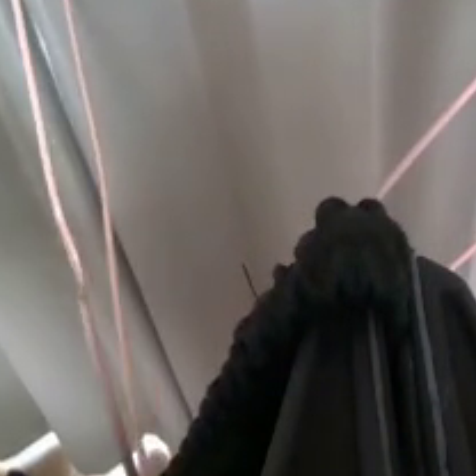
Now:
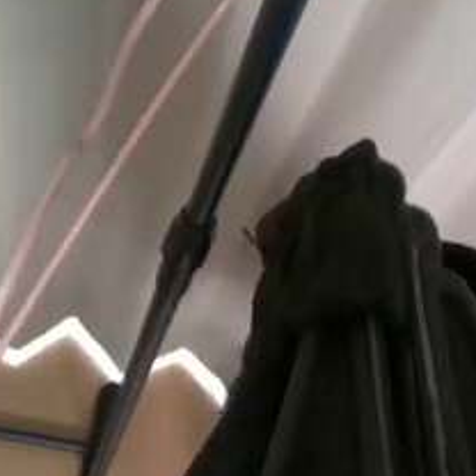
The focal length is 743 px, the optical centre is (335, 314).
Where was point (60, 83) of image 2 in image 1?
hidden
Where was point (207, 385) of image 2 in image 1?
out of view
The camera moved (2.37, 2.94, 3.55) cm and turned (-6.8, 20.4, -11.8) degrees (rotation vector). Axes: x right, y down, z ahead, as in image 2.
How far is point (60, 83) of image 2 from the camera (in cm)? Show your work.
Match in image 1: hidden, so can't triangulate
Depth ≈ 75.7 cm
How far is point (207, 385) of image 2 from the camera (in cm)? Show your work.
Match in image 1: out of view, so can't triangulate
Depth ≈ 138.6 cm
